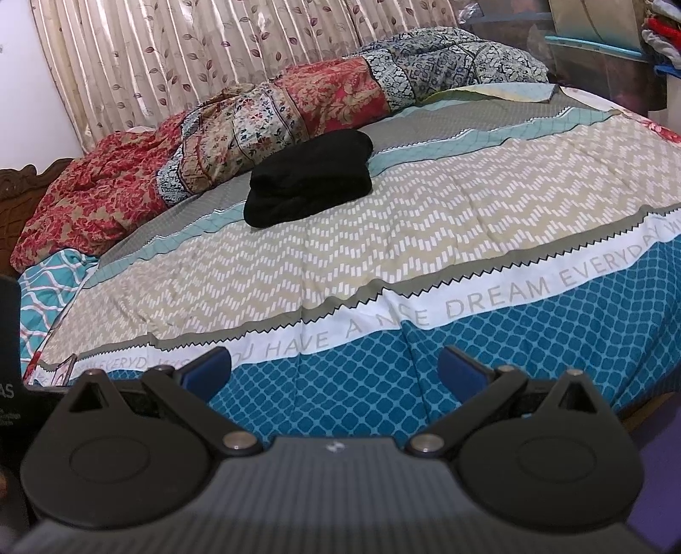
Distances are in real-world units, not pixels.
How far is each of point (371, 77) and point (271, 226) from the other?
0.497 meters

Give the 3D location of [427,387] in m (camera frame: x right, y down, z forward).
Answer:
(0.060, 0.074, 0.190)

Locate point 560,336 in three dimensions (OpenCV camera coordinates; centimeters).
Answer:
(15.9, 4.5, 17.8)

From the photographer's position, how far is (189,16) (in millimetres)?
920

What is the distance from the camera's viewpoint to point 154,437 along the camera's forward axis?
0.051 meters

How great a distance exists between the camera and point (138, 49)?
968mm

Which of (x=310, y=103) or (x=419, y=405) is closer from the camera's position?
(x=419, y=405)

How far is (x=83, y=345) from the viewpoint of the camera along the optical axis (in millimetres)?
420

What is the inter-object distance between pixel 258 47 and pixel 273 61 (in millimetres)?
93

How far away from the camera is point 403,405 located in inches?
7.65

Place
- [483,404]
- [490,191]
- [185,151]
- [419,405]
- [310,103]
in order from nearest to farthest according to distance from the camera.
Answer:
[483,404] → [419,405] → [490,191] → [310,103] → [185,151]

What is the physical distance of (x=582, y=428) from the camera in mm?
47

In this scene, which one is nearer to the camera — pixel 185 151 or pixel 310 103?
pixel 310 103

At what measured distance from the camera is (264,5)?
37.77 inches

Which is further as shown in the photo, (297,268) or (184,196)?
(184,196)

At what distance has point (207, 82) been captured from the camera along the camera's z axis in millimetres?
1132

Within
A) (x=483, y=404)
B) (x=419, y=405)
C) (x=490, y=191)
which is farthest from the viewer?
(x=490, y=191)

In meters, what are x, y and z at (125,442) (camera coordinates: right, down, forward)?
(-0.041, 0.034, 0.046)

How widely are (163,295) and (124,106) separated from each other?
131.2cm

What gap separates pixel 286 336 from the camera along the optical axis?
29.0 centimetres

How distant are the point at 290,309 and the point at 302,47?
4.216 ft

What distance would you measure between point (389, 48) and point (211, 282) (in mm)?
765

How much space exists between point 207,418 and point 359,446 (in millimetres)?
34
